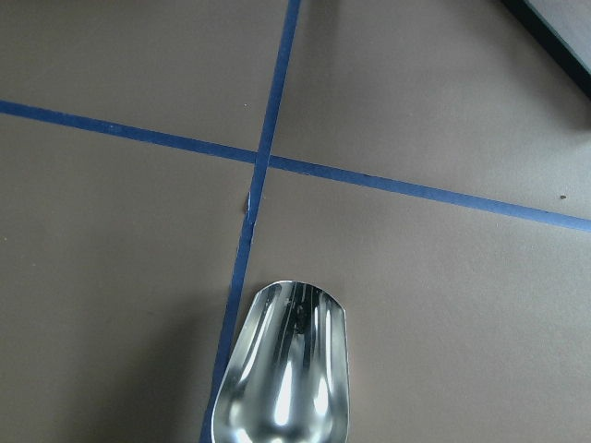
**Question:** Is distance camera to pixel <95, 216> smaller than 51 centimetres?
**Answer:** yes

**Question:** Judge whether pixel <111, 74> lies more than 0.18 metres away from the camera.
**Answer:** yes

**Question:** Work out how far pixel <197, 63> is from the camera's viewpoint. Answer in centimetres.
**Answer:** ~35.3 centimetres

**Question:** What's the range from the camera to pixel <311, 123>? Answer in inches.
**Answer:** ~14.1 inches

